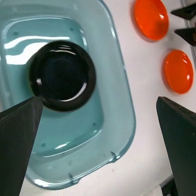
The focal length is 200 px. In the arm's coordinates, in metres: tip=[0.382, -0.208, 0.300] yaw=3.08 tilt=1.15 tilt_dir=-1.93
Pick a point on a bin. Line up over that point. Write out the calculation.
Bin: pixel (117, 56)
Where the gripper would land: (23, 108)
Gap right in the picture: about 0.175 m
Gap up in the picture: about 0.113 m
Picture right, in the arm's axes = (cos(yaw), sin(yaw)) = (cos(3.08), sin(3.08)) = (-0.998, 0.062)
Picture up, in the arm's axes = (-sin(yaw), cos(yaw)) = (-0.062, -0.998)
Move = gap right * picture right + gap up * picture up = 0.175 * (-0.998, 0.062) + 0.113 * (-0.062, -0.998) = (-0.182, -0.102) m
New position = tip + move = (0.382, -0.208) + (-0.182, -0.102) = (0.200, -0.310) m
Length of the move = sqrt((-0.182)^2 + (-0.102)^2) = 0.209 m
Lined up to begin with (within 0.02 m)? 0.209 >= 0.02, so no
